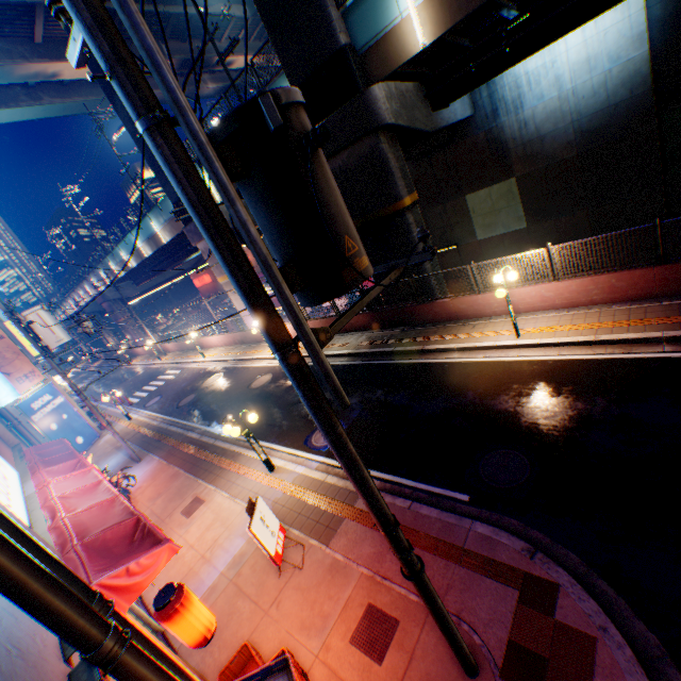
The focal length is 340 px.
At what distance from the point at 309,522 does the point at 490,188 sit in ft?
68.8

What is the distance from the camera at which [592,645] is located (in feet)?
14.7

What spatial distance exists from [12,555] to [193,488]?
433 inches

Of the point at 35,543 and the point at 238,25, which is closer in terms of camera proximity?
the point at 35,543

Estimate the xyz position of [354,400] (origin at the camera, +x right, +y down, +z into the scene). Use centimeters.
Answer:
(53, 223, 1265)

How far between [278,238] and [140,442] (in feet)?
62.8

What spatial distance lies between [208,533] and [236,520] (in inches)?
36.2

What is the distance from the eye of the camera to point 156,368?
34000 mm

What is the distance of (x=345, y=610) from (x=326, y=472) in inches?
152

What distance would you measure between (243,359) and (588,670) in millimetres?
21384

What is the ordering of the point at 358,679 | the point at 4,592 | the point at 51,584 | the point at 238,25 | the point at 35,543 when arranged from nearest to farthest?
the point at 4,592 < the point at 51,584 < the point at 35,543 < the point at 358,679 < the point at 238,25

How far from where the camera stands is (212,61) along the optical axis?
33969 mm

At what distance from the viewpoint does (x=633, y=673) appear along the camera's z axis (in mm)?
4133

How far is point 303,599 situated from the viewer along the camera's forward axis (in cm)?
673

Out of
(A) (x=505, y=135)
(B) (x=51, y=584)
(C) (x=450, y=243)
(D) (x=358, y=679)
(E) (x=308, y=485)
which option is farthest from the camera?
(C) (x=450, y=243)

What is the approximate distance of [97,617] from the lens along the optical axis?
7.82 feet

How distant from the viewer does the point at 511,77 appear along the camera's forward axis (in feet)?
57.0

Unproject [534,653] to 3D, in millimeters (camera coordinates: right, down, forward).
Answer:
(2649, 4274, 4645)

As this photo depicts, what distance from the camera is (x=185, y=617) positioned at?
4508 mm

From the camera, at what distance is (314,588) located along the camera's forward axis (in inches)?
269

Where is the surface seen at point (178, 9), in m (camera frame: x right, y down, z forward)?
(-13.34, -27.26, 28.00)

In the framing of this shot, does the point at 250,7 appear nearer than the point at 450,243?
No

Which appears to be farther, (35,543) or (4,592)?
(35,543)
